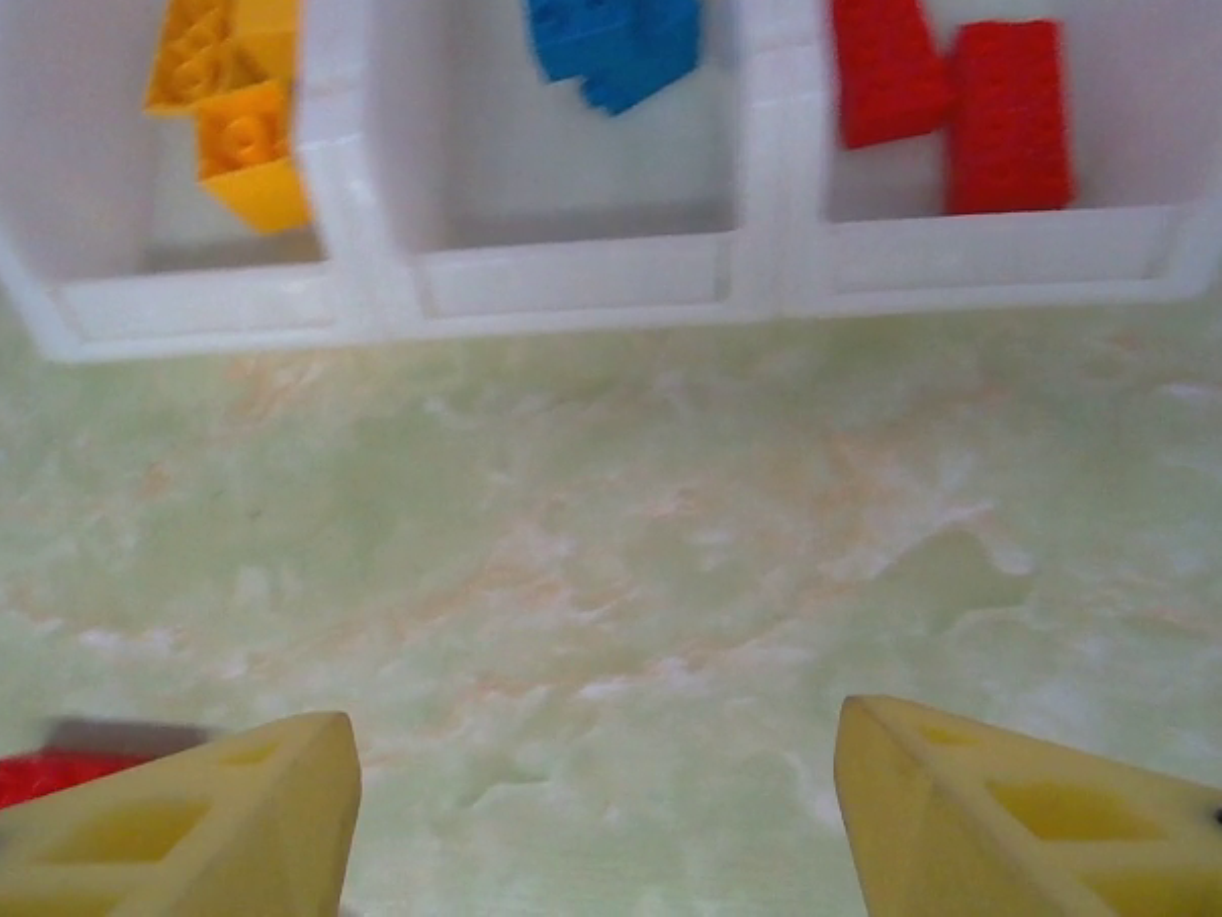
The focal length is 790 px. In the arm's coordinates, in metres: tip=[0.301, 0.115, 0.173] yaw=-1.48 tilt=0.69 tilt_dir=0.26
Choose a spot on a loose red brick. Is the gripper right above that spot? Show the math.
Loose red brick: at (51, 774)
Where the gripper would land: (667, 672)
Error right in the picture ~ -0.192 m
Error up in the picture ~ -0.027 m
Picture right, in the arm's axes = (cos(yaw), sin(yaw)) = (cos(-1.48), sin(-1.48)) = (0.091, -0.996)
Picture up, in the arm's axes = (-sin(yaw), cos(yaw)) = (0.996, 0.091)
Move = error right * picture right + error up * picture up = -0.192 * (0.091, -0.996) + (-0.027) * (0.996, 0.091) = (-0.044, 0.189) m
New position = tip + move = (0.301, 0.115) + (-0.044, 0.189) = (0.257, 0.304) m
Length of the move = sqrt((-0.044)**2 + 0.189**2) = 0.194 m
Lined up (within 0.02 m)? 0.194 >= 0.02, so no
